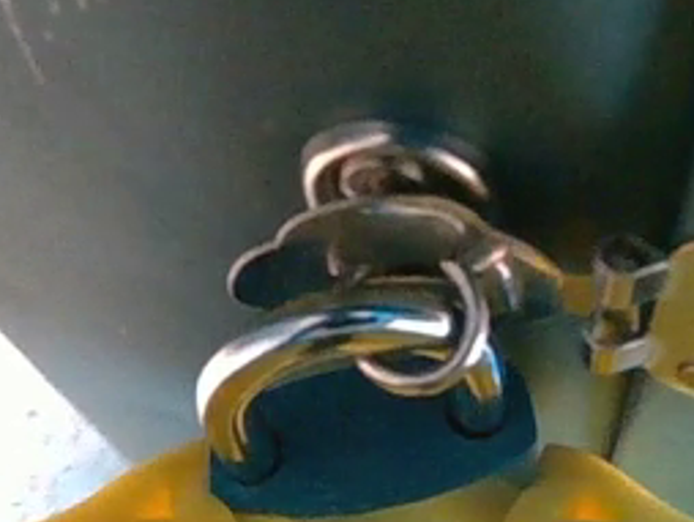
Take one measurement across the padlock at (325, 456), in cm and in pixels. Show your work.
Physical span ≈ 2.4 cm
Edge pixels: (213, 483), (532, 409)
Span in the image = √((532 − 213)² + (483 − 409)²) = 327 px
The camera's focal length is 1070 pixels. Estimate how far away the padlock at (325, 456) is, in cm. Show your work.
Distance = focal length × physical span ÷ span in the image = 1070 × 2.4 ÷ 327 = 7.9 cm
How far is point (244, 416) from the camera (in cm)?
7.8
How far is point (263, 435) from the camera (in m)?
0.079
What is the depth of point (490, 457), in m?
0.077
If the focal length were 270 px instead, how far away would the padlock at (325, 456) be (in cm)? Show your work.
Distance = focal length × physical span ÷ span in the image = 270 × 2.4 ÷ 327 = 2.0 cm
